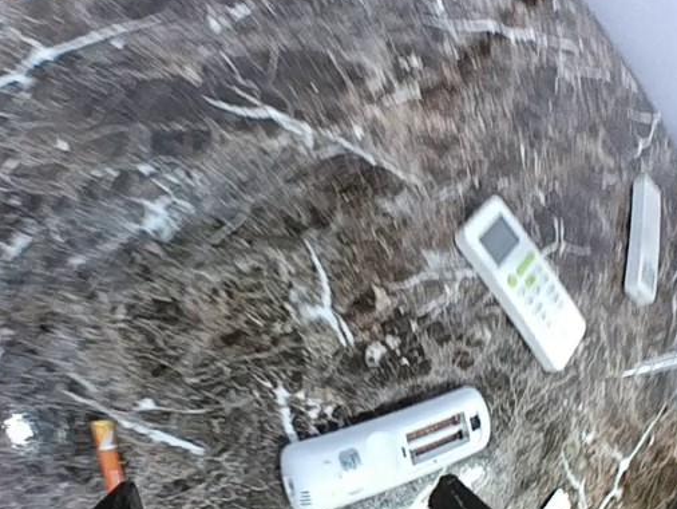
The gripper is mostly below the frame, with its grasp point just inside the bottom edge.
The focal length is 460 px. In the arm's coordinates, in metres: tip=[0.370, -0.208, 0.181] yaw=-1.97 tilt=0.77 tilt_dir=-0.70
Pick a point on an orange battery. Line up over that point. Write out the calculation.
Orange battery: pixel (103, 427)
Spot straight below the gripper: (207, 445)
Offset right in the picture ≈ -0.058 m
Offset up in the picture ≈ 0.008 m
Picture right, in the arm's axes = (cos(yaw), sin(yaw)) = (cos(-1.97), sin(-1.97)) = (-0.389, -0.921)
Picture up, in the arm's axes = (-sin(yaw), cos(yaw)) = (0.921, -0.389)
Move = offset right × picture right + offset up × picture up = -0.058 × (-0.389, -0.921) + 0.008 × (0.921, -0.389) = (0.030, 0.050) m
Goal = tip + move = (0.370, -0.208) + (0.030, 0.050) = (0.400, -0.158) m
Length of the move = √(0.030² + 0.050²) = 0.058 m
Lined up before the move (within 0.02 m)? 0.058 ≥ 0.02, so no
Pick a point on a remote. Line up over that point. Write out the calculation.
Remote: pixel (493, 240)
Spot straight below the gripper: (207, 445)
Offset right in the picture ≈ 0.203 m
Offset up in the picture ≈ 0.132 m
Picture right, in the arm's axes = (cos(yaw), sin(yaw)) = (cos(-1.97), sin(-1.97)) = (-0.389, -0.921)
Picture up, in the arm's axes = (-sin(yaw), cos(yaw)) = (0.921, -0.389)
Move = offset right × picture right + offset up × picture up = 0.203 × (-0.389, -0.921) + 0.132 × (0.921, -0.389) = (0.043, -0.238) m
Goal = tip + move = (0.370, -0.208) + (0.043, -0.238) = (0.413, -0.446) m
Length of the move = √(0.043² + (-0.238)²) = 0.242 m
Lined up before the move (within 0.02 m)? 0.242 ≥ 0.02, so no
